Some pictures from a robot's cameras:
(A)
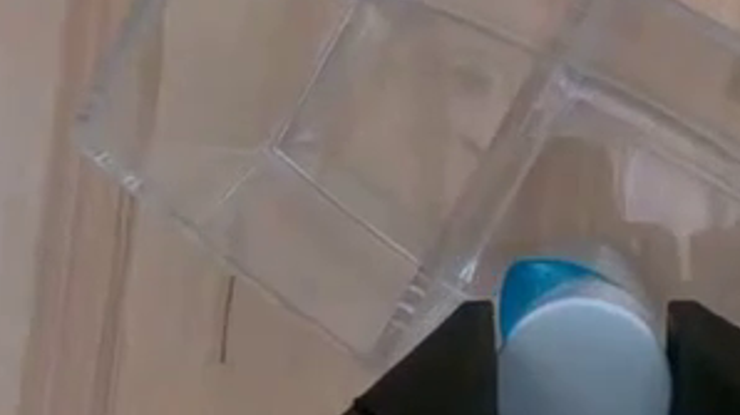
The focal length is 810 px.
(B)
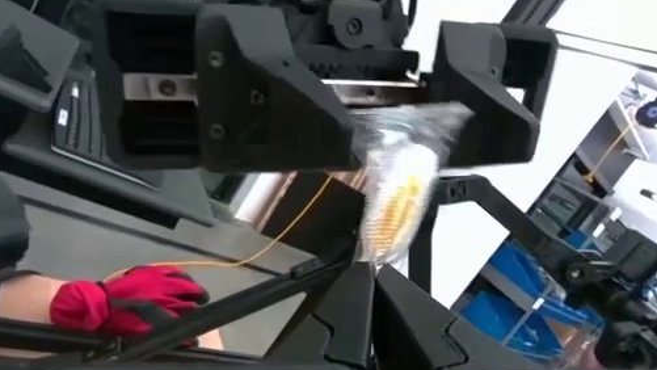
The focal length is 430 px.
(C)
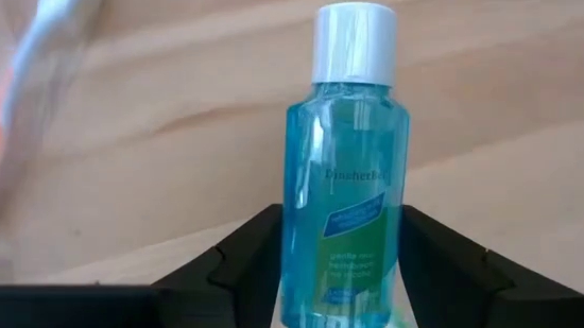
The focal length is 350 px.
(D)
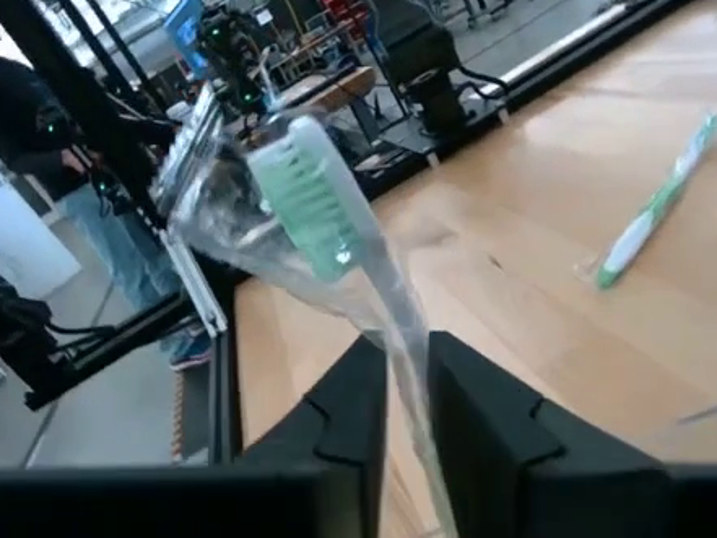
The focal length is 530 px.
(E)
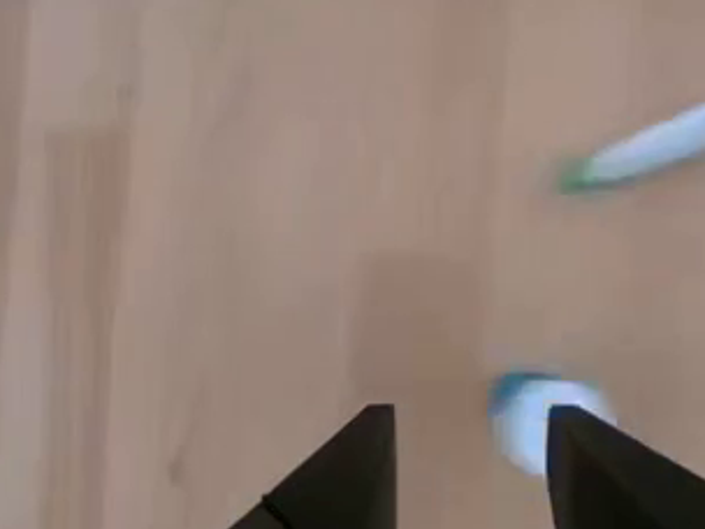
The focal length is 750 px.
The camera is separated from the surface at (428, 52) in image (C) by 16.4 centimeters.
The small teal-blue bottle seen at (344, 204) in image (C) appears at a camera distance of 9.1 centimeters.
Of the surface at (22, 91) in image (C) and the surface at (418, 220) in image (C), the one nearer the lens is the surface at (418, 220) in image (C).
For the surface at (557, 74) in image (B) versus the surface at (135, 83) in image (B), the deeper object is the surface at (557, 74) in image (B).
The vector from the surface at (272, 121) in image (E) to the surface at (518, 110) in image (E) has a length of 9.0 centimeters.
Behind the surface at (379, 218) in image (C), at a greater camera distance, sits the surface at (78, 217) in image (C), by 5.8 centimeters.
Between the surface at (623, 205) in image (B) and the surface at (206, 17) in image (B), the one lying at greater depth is the surface at (623, 205) in image (B).
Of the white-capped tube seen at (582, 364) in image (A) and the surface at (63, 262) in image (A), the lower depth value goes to the white-capped tube seen at (582, 364) in image (A).
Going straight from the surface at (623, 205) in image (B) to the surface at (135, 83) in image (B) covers 516.7 centimeters.
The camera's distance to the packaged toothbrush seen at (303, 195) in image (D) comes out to 11.0 centimeters.
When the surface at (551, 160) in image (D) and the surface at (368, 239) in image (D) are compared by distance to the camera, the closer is the surface at (368, 239) in image (D).
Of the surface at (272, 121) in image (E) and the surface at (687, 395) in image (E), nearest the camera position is the surface at (687, 395) in image (E).
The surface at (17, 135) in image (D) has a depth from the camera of 186.3 centimeters.
